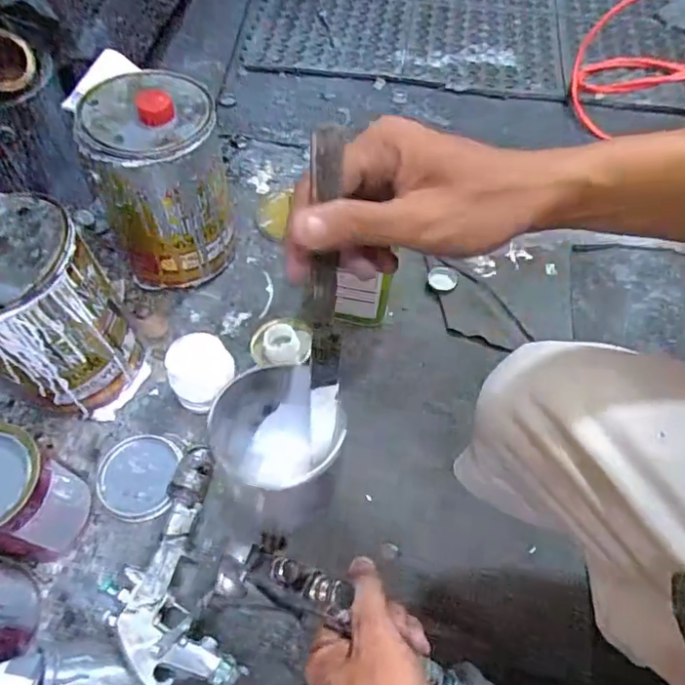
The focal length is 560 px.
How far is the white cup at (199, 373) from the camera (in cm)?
67.9
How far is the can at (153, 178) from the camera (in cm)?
72.7
